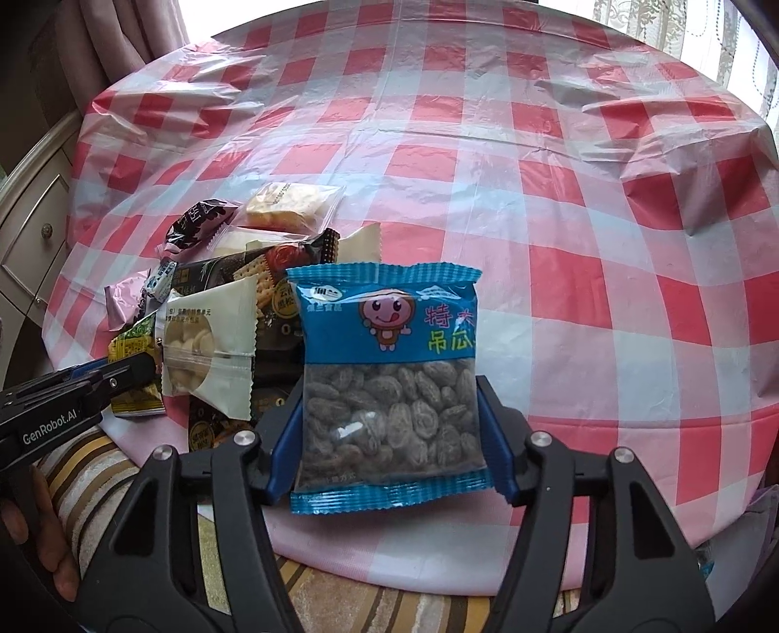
Width across the blue seed bag, please.
Answer:
6.2 centimeters
Give me the range from the camera to the blue seed bag.
Answer:
Approximately 9.9 centimeters.
